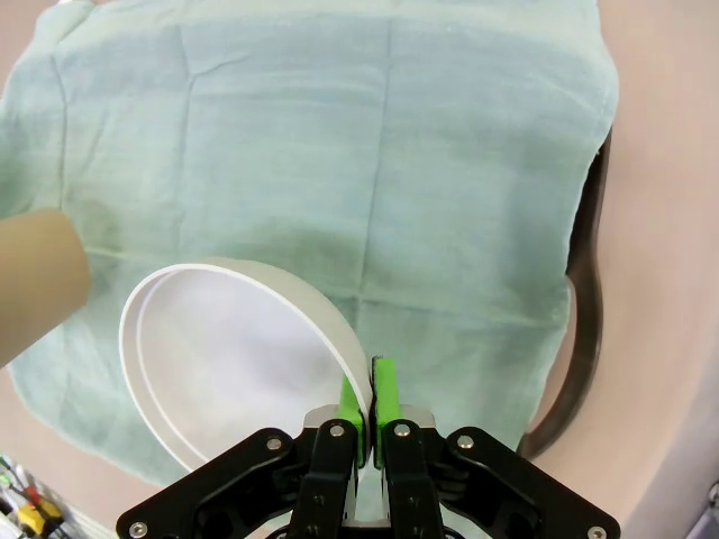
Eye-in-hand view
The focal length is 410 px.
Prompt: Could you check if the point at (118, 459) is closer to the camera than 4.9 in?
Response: No

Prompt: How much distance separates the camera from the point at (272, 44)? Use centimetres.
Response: 17.0 cm

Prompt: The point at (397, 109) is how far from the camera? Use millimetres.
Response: 174 mm

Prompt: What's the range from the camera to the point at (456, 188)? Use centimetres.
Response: 18.0 cm

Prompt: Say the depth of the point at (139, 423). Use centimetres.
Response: 24.3 cm

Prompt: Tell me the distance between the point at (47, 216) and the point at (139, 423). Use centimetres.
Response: 15.3 cm

